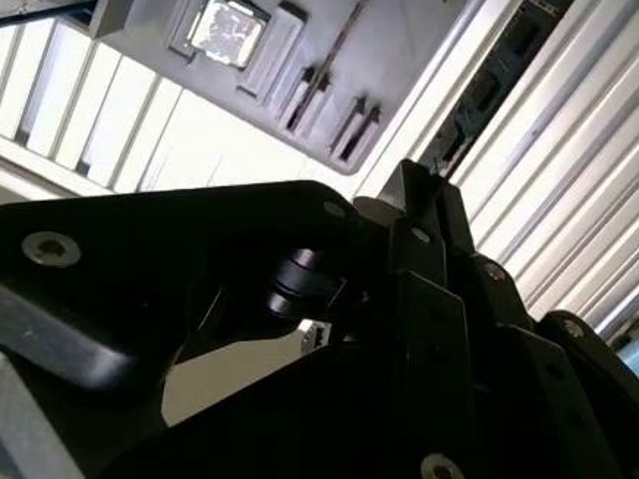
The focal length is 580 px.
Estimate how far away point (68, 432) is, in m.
0.064
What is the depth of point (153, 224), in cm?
8.4
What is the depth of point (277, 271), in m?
0.102
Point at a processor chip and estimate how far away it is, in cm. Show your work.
Location: (226, 32)
Endpoints: (197, 16), (256, 45)
Apparent size = sqrt((256 - 197)^2 + (45 - 16)^2) = 66 px
Actual size ≈ 3.5 cm
Depth = focal length * actual size / apparent size = 580 * 3.5 / 66 = 30.8 cm
